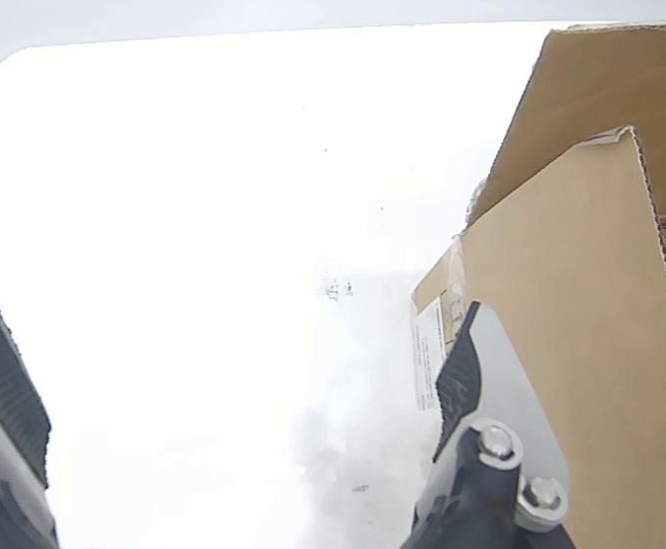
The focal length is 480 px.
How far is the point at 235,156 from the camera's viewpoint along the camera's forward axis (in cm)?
46.6

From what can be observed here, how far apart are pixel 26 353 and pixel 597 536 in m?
0.45

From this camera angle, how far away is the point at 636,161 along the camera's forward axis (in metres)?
0.17

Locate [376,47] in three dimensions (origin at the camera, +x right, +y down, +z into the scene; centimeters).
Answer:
(4.4, -23.1, 50.0)

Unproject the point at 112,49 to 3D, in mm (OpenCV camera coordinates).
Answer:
(-244, -254, 493)

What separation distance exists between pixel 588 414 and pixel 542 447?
9.7 cm

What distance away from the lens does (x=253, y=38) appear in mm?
499

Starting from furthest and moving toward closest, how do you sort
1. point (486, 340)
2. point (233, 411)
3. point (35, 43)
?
point (35, 43) > point (233, 411) > point (486, 340)

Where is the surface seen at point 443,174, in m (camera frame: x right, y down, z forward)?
(0.100, -0.093, 0.468)

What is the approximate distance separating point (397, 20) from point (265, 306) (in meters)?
1.11

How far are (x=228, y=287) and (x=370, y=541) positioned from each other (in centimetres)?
24.4

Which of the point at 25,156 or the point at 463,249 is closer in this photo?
the point at 463,249

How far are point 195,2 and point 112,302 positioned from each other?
115.9 centimetres

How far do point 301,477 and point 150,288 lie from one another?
8.55 inches

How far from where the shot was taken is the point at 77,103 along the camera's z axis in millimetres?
476

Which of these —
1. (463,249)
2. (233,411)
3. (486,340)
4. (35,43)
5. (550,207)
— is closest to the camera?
(486,340)

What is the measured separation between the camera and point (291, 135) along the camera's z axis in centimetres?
47.4

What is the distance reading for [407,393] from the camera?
0.42 m

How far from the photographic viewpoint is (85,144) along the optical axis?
0.46 meters

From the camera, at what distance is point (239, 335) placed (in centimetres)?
42.2

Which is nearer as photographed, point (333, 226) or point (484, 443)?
point (484, 443)

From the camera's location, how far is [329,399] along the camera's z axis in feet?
1.35

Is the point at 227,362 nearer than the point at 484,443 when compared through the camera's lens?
No
